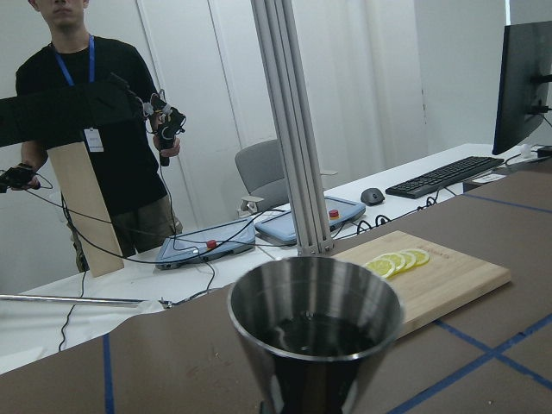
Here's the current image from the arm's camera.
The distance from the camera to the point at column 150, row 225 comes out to 1.6 m.
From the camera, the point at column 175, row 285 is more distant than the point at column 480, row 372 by 0.6 m.
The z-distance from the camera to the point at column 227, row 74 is 2.6 m.
